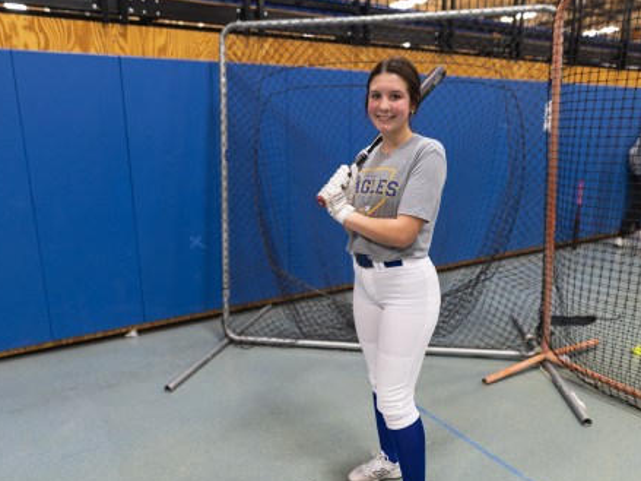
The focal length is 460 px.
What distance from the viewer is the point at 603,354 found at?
3.10 m

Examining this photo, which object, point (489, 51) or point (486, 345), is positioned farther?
point (489, 51)

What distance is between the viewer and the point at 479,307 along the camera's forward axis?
3.94m

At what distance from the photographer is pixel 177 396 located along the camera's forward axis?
8.51 feet

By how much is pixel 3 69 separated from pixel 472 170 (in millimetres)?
3783

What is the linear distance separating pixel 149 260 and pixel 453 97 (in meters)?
3.03

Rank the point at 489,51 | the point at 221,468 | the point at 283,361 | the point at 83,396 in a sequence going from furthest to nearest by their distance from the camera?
the point at 489,51 → the point at 283,361 → the point at 83,396 → the point at 221,468

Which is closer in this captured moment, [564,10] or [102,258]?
[564,10]

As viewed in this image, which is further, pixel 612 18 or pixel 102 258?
pixel 612 18

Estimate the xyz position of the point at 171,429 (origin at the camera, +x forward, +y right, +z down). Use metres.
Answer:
(2.29, -0.76, 0.96)

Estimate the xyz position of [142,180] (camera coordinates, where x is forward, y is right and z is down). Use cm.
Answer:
(327, -127, -42)

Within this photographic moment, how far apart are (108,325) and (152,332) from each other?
32 centimetres

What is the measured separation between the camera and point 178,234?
3.46m

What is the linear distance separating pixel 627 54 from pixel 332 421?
244 inches

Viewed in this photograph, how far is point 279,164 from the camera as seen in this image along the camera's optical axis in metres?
3.72

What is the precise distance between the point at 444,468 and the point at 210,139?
266 cm

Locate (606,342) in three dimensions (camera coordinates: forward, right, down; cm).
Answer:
(327, 199, 72)

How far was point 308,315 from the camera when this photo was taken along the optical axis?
3.76 m

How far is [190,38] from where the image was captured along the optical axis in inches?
134

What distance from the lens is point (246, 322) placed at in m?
3.65

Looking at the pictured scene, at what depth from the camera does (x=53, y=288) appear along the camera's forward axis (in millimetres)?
3076

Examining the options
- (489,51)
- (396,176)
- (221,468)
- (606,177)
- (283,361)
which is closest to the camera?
(396,176)

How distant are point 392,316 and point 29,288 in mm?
2610
